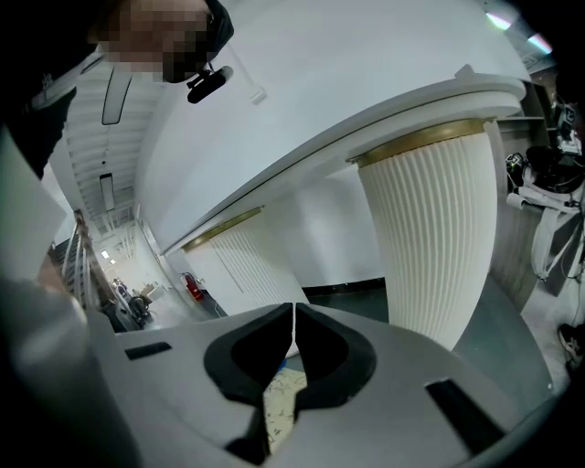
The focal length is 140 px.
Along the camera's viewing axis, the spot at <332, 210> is 27.0 inches out.
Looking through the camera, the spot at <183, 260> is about 65.2 inches away.
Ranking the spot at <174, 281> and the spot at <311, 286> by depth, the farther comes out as the spot at <174, 281>.
